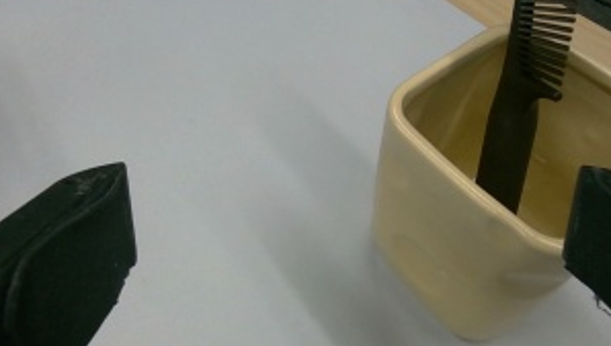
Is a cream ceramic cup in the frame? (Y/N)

Y

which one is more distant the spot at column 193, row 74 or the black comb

The spot at column 193, row 74

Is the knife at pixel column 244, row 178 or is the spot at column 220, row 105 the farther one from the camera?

I can't find the knife in this picture.

